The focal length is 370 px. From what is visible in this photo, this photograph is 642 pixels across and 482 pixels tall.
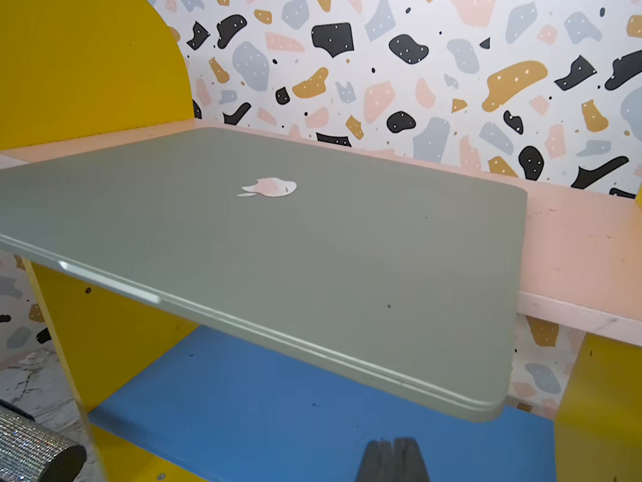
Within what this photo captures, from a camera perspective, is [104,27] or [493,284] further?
[104,27]

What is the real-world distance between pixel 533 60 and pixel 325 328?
38.3 cm

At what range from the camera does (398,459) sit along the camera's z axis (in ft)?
0.265

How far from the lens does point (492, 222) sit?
0.205 metres

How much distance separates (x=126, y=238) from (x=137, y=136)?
23.5 cm

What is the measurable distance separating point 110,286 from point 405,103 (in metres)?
0.381

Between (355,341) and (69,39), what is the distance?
0.373 m

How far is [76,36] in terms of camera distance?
1.200 feet

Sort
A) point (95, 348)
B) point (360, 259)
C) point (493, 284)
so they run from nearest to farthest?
point (493, 284)
point (360, 259)
point (95, 348)

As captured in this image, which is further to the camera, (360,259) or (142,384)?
(142,384)

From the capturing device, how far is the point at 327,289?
0.498 feet

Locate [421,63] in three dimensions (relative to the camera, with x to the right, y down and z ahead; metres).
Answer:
(0.119, -0.194, 0.424)

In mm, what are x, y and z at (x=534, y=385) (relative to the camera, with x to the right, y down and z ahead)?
(324, 205, 510)

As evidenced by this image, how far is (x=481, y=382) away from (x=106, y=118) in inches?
15.90

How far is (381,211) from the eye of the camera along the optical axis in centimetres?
21.9

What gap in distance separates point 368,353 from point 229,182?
172 millimetres

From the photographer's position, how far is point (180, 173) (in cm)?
27.2

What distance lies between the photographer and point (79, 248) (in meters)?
0.185

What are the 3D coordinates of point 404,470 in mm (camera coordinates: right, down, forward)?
(18, 46, 77)

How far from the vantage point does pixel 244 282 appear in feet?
0.518

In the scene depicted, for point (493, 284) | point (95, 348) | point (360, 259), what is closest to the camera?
point (493, 284)

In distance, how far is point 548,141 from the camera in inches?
14.89

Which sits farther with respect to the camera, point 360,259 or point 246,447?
point 246,447
